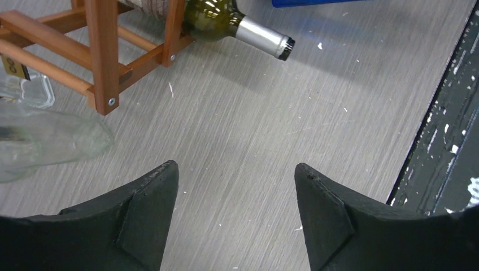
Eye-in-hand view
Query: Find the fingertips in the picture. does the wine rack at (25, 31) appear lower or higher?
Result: Higher
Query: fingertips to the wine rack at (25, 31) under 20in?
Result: Yep
